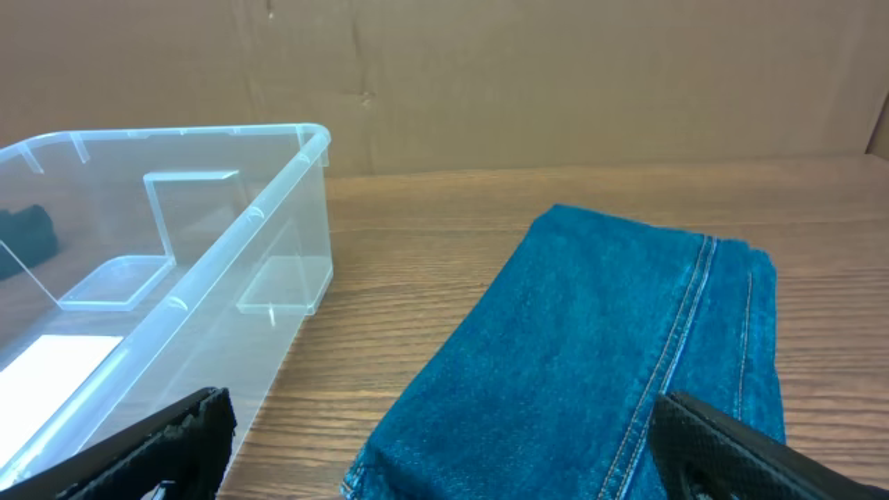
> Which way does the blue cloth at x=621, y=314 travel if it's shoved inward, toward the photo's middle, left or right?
Left
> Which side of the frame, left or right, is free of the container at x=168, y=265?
Right
